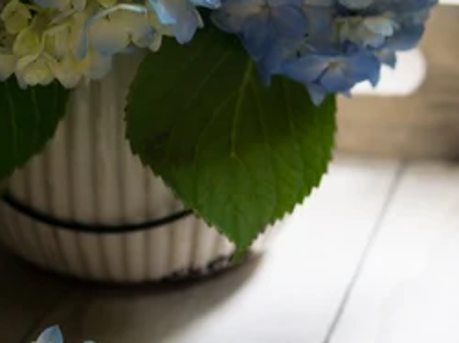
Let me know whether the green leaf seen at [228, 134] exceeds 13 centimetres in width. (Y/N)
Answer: N
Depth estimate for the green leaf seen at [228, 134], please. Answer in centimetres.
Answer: 77.0 centimetres, roughly.
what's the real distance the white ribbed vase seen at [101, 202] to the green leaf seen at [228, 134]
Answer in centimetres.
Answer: Just about 7.1 centimetres.
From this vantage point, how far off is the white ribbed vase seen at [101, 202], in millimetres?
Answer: I'd estimate 809 millimetres.
